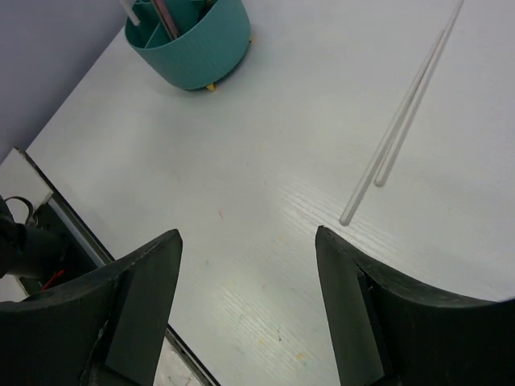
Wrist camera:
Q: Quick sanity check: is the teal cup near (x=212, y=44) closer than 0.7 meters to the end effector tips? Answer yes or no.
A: Yes
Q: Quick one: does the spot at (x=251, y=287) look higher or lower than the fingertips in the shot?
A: Lower
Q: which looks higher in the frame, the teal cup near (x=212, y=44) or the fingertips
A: The teal cup near (x=212, y=44)
